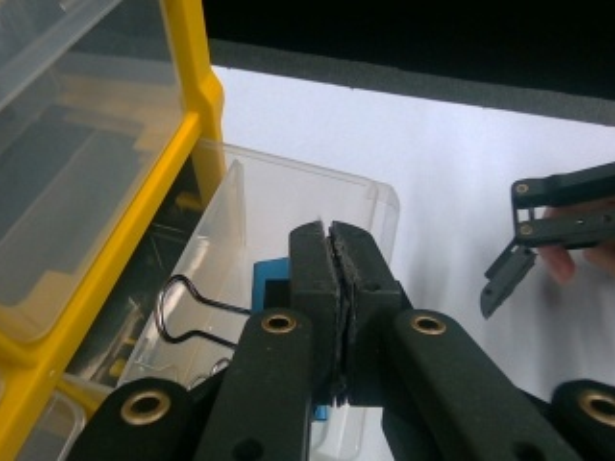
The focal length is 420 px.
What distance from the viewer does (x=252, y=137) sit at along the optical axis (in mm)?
357

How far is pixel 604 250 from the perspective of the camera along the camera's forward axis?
24.2 centimetres

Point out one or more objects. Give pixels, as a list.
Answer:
- pulled-out clear drawer (369, 206)
- teal binder clip (271, 283)

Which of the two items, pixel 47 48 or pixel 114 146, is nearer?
pixel 47 48

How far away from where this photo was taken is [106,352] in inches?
9.43

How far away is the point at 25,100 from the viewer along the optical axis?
9.6 cm

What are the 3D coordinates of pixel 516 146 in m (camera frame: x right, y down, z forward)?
(0.179, -0.072, 0.365)

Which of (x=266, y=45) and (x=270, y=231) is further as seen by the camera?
(x=266, y=45)

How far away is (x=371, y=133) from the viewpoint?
1.203 ft

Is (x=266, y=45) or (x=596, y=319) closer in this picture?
(x=596, y=319)

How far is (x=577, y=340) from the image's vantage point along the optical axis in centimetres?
26.5

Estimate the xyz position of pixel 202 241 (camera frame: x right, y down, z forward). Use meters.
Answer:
(-0.046, 0.005, 0.182)

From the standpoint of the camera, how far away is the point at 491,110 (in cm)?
38.9

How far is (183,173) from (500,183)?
0.816ft

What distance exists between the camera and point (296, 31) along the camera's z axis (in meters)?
1.260

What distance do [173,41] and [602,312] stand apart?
0.980ft

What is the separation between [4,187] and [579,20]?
139.2cm

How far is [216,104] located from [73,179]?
8.7 centimetres
